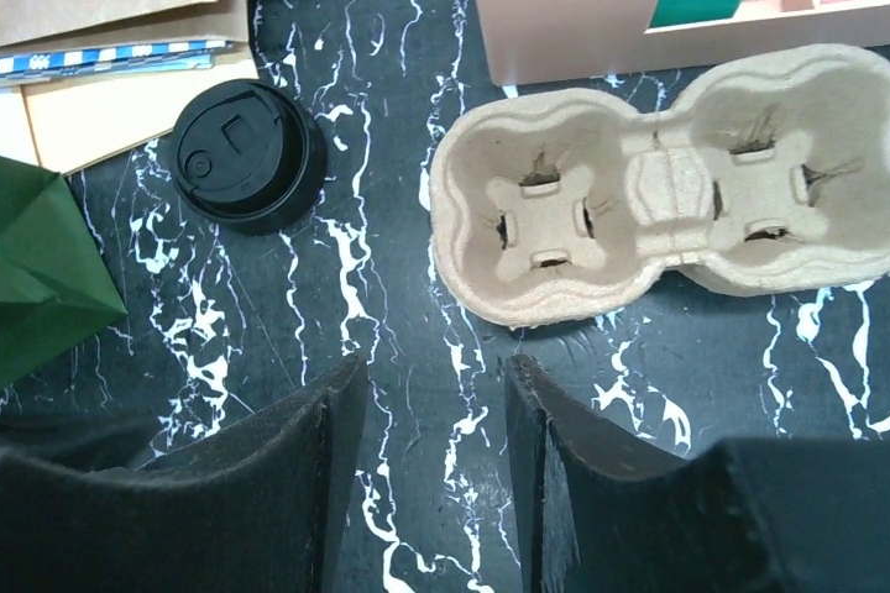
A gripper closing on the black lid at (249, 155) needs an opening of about nine centimetres.
